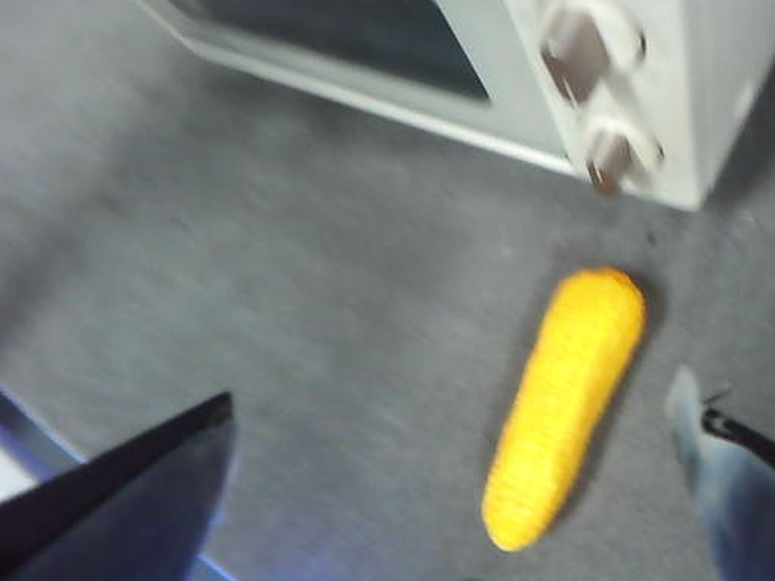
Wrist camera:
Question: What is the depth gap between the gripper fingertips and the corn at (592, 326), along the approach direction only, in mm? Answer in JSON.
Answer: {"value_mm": 162}

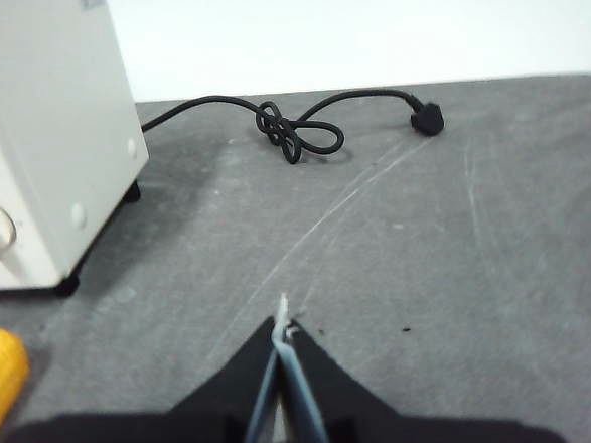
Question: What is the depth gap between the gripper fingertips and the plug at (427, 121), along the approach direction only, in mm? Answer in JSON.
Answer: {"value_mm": 404}

